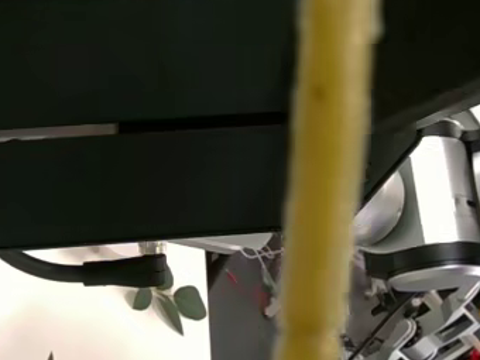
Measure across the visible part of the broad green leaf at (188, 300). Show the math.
Physical span: about 4.7 cm
Opposite edges: (182, 287), (196, 319)
Span in pixels = sqrt((196 - 182)^2 + (319 - 287)^2) = 35 px
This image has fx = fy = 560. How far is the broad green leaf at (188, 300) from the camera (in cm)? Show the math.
Depth = focal length * physical span / span in pixels = 560 * 4.7 / 35 = 75.2 cm
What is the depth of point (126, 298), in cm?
64.2
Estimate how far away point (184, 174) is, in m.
0.098
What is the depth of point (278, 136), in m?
0.098
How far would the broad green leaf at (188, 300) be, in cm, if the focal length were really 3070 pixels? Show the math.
Depth = focal length * physical span / span in pixels = 3070 * 4.7 / 35 = 412.3 cm
